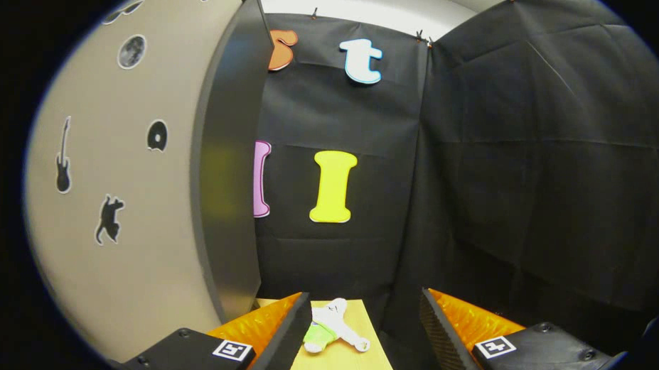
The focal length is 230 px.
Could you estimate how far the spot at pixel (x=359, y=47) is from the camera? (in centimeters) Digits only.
80.6
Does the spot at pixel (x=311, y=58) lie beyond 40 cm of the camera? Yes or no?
Yes.
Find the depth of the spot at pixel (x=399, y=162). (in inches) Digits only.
34.5
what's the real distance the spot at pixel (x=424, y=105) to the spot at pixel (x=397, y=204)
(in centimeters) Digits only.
50.0
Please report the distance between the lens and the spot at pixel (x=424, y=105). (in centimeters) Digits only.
85.2
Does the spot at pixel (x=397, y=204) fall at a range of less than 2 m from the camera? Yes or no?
Yes.
